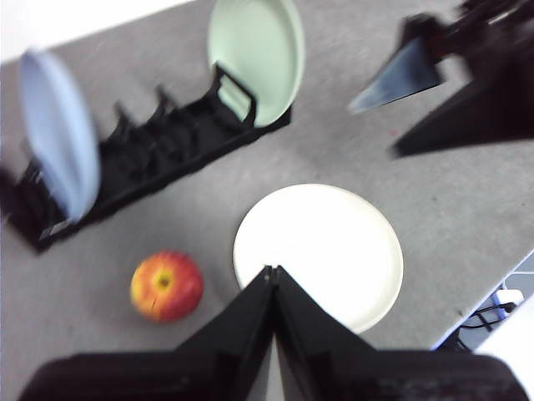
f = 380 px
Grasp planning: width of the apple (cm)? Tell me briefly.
Roughly 7.3 cm.
